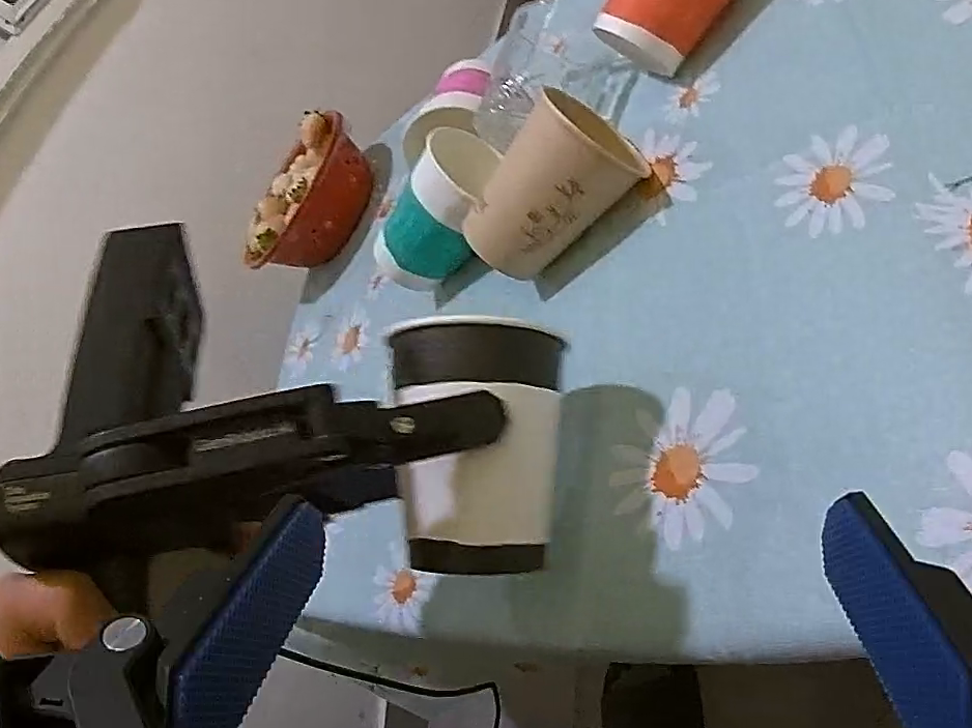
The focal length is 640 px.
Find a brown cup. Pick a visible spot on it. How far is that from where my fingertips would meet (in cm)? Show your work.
Where the fingertips would meet: at (574, 506), depth ≈ 12.9 cm
Brown cup: at (567, 163), depth ≈ 29.1 cm
Ahead = object depth - fingertip depth = 29.1 - 12.9 = 16.2 cm
Right of the fingertips ≈ -0.2 cm
Down from the fingertips ≈ -11.5 cm
Total distance = √(ahead² + right² + down²) = √(16.2² + (-0.2)² + (-11.5)²) = 19.9 cm
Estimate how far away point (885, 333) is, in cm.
20.3
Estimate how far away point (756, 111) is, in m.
0.29
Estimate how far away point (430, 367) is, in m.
0.22
